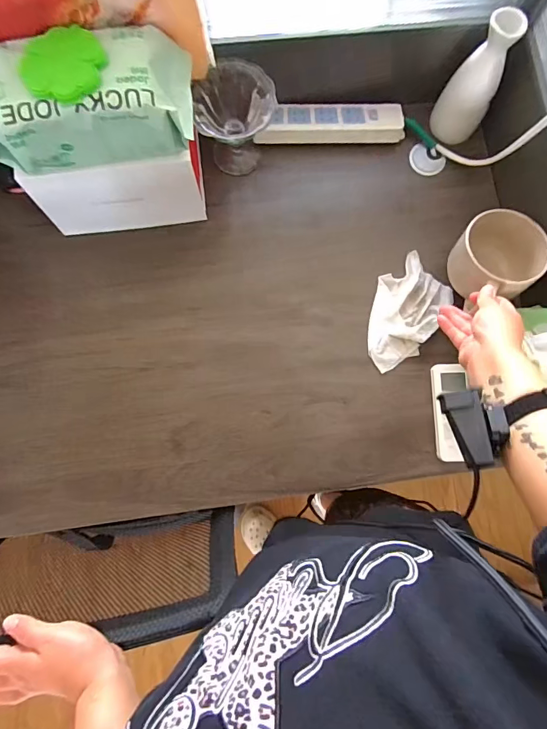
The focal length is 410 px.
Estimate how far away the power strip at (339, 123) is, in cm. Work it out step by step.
Endpoints: (255, 135), (405, 133)
Physical span: about 23.4 cm
Span in the image = sqrt((405 - 255)^2 + (135 - 133)^2) = 150 px
Depth = focal length * physical span / span in the image = 410 * 23.4 / 150 = 64.0 cm
